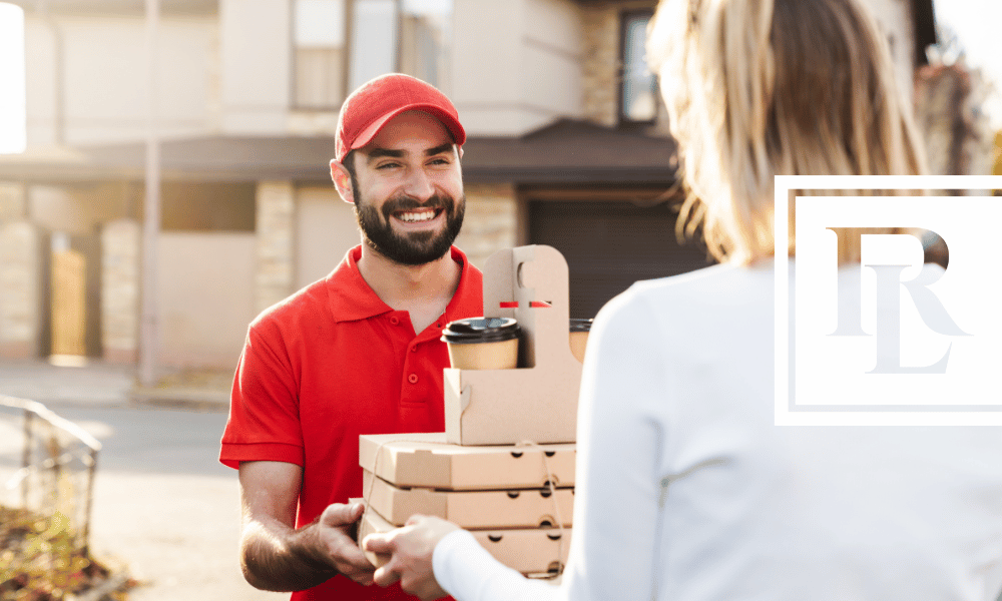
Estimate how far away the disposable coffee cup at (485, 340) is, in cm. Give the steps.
Edge pixels: (440, 339), (518, 339)
Actual span ≈ 17.5 cm
Span in pixels = 518 − 440 = 78 px
Focal length ≈ 940 px
Distance from the camera = focal length × actual span ÷ span in pixels = 940 × 17.5 ÷ 78 = 210.9 cm
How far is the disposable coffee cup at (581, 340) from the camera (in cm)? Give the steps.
Edge pixels: (589, 318), (579, 361)
Actual span ≈ 10.3 cm
Span in pixels = √((589 − 579)² + (361 − 318)²) = 44 px
Distance from the camera = focal length × actual span ÷ span in pixels = 940 × 10.3 ÷ 44 = 220.0 cm
